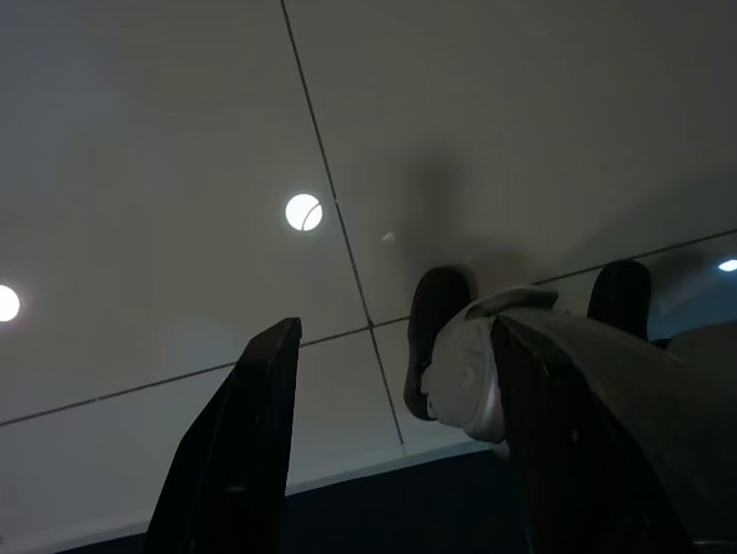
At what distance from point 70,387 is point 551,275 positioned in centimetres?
60.6

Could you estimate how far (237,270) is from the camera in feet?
1.964

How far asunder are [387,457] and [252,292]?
0.264m

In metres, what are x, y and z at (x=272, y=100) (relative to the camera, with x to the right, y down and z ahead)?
(-0.107, -0.198, 0.574)

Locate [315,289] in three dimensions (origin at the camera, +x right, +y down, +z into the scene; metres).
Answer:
(-0.063, 0.015, 0.607)

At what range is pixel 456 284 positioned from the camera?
23.53 inches

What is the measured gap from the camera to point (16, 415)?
0.624m

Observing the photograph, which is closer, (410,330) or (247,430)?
(247,430)

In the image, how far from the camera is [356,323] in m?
0.616

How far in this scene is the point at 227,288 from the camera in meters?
0.602

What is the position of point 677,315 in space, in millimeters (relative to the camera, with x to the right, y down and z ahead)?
(387, 49, 635)

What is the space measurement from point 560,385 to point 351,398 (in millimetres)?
564

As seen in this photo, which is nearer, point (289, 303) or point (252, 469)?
point (252, 469)

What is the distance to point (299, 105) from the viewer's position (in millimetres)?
577

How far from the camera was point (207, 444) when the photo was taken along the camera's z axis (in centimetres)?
7.2

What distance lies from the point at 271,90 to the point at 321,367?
32.5 centimetres

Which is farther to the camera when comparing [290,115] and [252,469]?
[290,115]

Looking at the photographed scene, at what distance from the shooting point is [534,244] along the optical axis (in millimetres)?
617

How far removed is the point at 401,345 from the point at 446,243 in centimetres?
13.6

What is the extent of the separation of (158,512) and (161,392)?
2.010 feet

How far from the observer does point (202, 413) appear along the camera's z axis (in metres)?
0.077
